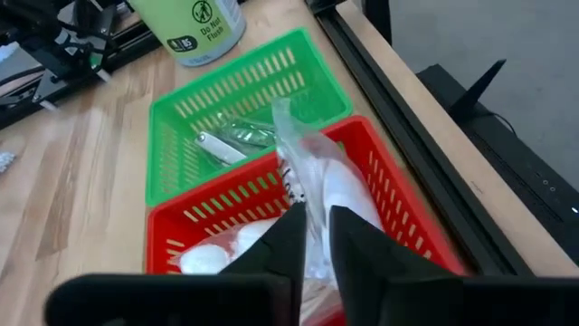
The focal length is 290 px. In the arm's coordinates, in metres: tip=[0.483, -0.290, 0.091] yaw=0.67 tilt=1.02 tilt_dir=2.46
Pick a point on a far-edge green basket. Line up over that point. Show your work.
Far-edge green basket: pixel (282, 69)
Going straight down, the gripper lands at: (356, 277)
Offset right in the picture ≈ -0.038 m
Offset up in the picture ≈ 0.173 m
Picture right, in the arm's axes = (cos(yaw), sin(yaw)) = (cos(0.67), sin(0.67)) = (0.784, 0.621)
Picture up, in the arm's axes = (-sin(yaw), cos(yaw)) = (-0.621, 0.784)
Move = offset right · picture right + offset up · picture up = -0.038 · (0.784, 0.621) + 0.173 · (-0.621, 0.784) = (-0.137, 0.112) m
New position = tip + move = (0.483, -0.290) + (-0.137, 0.112) = (0.346, -0.178) m
Length of the move = √((-0.137)² + 0.112²) = 0.177 m
Lined up to begin with (within 0.02 m)? 0.177 ≥ 0.02, so no
